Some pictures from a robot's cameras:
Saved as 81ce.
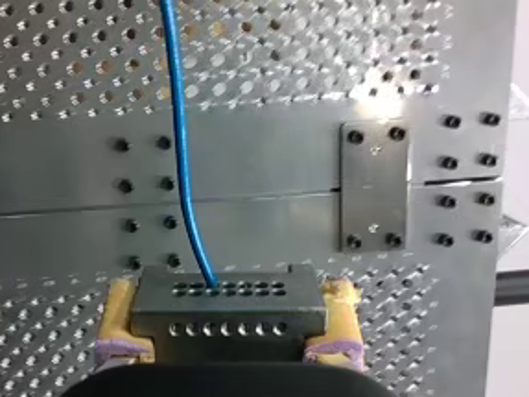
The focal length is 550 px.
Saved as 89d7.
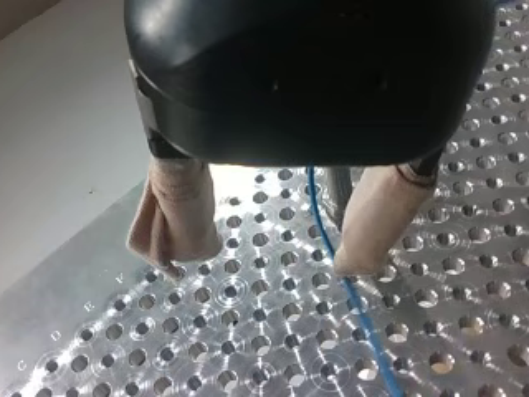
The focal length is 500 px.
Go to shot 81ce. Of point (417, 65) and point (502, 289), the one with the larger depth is point (502, 289).
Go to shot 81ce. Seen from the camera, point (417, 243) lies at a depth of 44.0 cm.
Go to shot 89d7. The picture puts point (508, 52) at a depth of 30.1 cm.
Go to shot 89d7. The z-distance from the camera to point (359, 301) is 21.6 cm.
